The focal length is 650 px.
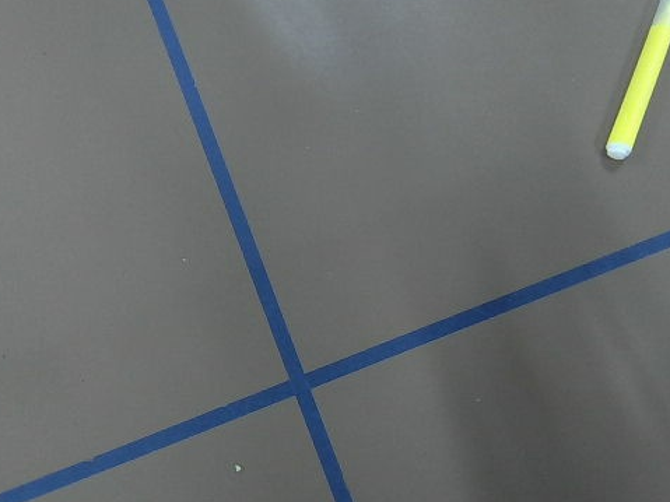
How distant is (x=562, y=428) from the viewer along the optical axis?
0.406 meters

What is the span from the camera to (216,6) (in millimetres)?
447

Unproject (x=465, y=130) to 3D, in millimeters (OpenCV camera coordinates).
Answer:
(87, -81, 439)

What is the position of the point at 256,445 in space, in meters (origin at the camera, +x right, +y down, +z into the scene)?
(-0.048, 0.119, 0.395)

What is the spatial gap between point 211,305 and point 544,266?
0.707ft

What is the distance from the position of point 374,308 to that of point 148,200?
6.37 inches

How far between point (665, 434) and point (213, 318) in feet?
0.955

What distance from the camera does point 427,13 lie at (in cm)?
45.4

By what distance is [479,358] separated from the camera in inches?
16.20

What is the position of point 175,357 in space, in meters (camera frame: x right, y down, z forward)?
(-0.100, 0.067, 0.402)

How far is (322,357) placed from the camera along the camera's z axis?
16.02 inches

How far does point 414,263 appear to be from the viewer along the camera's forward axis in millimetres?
421

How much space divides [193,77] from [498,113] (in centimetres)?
20.7

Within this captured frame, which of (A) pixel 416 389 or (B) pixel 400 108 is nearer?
(A) pixel 416 389

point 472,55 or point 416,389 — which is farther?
point 472,55

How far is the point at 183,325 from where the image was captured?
40.6 cm

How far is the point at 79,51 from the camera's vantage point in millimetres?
436

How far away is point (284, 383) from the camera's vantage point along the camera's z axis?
40.3 cm

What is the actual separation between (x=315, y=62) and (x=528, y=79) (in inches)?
5.71

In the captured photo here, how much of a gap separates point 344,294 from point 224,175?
0.111m

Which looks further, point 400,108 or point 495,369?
point 400,108
